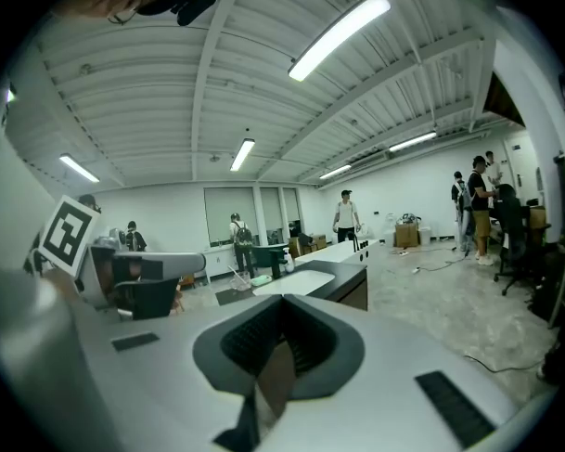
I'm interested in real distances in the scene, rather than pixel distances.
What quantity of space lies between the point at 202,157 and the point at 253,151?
1.144 m

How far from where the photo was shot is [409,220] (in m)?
2.890

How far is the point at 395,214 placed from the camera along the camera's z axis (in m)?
3.552

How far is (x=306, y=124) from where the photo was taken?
2.238m

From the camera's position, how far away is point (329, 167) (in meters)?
4.027

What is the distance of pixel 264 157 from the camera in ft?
9.445

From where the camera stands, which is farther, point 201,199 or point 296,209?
point 296,209

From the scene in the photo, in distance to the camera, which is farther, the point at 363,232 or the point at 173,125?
the point at 363,232

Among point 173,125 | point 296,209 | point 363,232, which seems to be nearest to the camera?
point 173,125

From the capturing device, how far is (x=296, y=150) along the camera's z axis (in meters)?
3.170

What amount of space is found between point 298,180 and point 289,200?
79.1 cm

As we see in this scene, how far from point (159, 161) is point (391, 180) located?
6000mm

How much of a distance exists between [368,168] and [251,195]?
3856mm

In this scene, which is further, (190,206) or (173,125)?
(190,206)

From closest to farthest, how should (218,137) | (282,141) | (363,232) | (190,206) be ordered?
(218,137)
(282,141)
(190,206)
(363,232)

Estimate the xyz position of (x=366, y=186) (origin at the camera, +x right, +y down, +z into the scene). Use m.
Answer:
(2.850, -1.348, 4.249)

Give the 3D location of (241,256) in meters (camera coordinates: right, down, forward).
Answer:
(-0.930, 0.700, 3.102)

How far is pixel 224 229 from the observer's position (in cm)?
392.3

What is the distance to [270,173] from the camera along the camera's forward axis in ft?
14.089

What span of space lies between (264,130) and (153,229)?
3500 millimetres

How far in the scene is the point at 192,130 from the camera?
5.318ft

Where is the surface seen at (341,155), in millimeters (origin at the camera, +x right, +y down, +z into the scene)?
(1645, -1956, 3495)

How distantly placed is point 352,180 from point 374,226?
1820 mm
